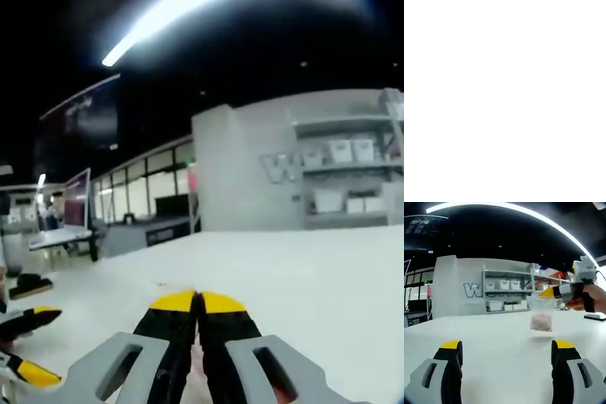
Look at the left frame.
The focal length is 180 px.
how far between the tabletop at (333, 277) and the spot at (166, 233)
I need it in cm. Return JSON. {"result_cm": 242.2}
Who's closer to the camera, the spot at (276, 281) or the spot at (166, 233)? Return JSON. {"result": "spot at (276, 281)"}
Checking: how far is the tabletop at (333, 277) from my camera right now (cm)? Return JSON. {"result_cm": 32.4}
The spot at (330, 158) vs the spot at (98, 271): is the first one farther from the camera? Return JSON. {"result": true}
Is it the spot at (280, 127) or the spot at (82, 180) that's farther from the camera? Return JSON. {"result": "spot at (280, 127)"}
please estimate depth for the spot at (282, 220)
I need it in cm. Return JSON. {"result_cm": 246.7}
